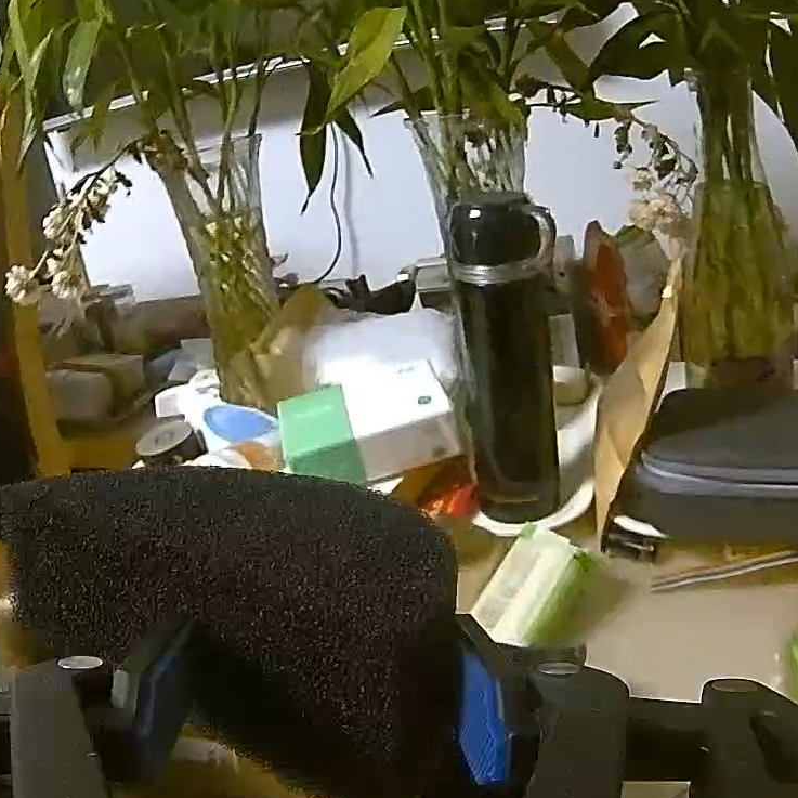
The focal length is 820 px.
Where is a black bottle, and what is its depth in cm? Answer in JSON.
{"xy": [502, 235], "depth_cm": 51.4}
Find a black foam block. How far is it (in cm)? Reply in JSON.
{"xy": [316, 592], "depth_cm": 12.6}
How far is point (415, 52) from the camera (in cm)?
66.2
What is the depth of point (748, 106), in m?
0.563
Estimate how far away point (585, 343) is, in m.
0.962
